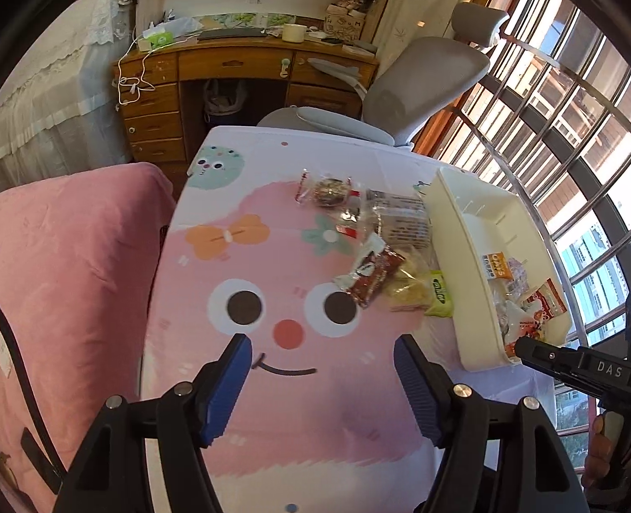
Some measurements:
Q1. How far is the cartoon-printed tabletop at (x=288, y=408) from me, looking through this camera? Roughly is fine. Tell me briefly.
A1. I'd estimate 231 millimetres.

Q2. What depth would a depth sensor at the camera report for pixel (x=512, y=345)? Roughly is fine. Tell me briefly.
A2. Pixel (x=512, y=345) sits about 271 millimetres away.

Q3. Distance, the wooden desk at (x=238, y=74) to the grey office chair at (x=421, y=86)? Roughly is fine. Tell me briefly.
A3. My estimate is 738 millimetres.

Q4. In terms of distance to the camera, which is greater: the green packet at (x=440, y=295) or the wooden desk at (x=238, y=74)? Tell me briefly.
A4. The wooden desk is deeper.

